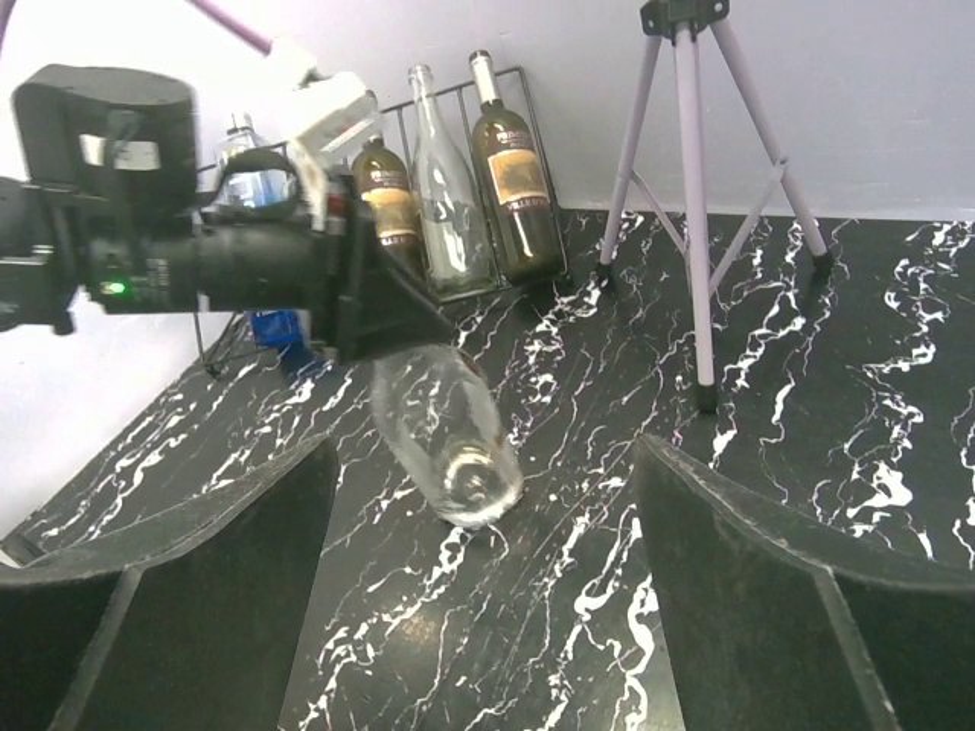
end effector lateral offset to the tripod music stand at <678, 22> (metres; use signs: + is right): +0.14
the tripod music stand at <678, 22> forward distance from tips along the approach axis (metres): 0.38
